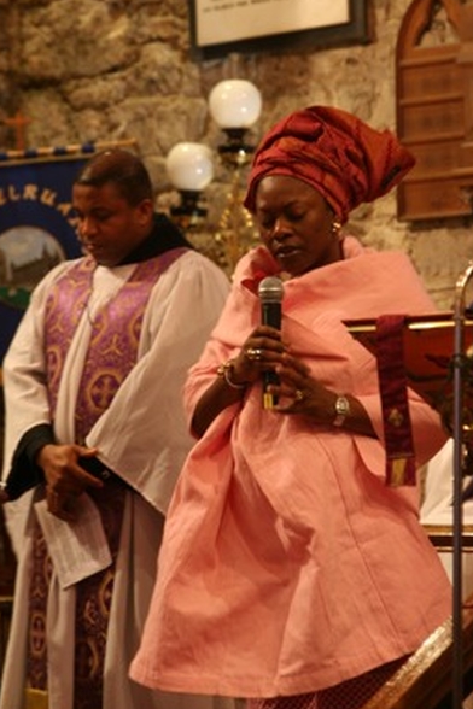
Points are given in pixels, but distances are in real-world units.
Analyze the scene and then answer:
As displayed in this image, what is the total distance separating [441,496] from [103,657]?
230cm

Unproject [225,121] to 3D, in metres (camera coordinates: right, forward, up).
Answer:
(-0.05, 8.33, 1.01)

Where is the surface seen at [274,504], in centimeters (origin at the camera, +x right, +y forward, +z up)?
(6, 327, -25)

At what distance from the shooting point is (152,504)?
15.2 ft

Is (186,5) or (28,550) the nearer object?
(28,550)

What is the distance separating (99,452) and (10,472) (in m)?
0.24

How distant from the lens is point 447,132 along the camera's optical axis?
26.2ft

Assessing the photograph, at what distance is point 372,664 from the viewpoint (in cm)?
319

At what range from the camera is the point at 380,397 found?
308 centimetres

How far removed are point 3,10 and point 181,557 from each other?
7.04 meters

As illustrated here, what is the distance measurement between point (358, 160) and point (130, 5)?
6308mm

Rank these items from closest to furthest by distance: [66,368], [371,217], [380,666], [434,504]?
1. [380,666]
2. [66,368]
3. [434,504]
4. [371,217]

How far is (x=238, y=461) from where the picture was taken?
3.38 metres

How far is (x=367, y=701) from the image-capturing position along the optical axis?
3229 millimetres

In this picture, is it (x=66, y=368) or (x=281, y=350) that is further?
(x=66, y=368)

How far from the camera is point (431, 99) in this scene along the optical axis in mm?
8101

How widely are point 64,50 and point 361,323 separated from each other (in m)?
6.97

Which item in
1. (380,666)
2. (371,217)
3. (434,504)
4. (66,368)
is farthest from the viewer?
(371,217)

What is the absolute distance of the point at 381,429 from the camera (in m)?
3.31

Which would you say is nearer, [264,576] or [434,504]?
[264,576]

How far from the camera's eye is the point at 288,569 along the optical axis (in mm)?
3336

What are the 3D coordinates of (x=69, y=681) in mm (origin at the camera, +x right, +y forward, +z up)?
(-403, 4703, -788)

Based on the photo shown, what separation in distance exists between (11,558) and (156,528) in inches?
161
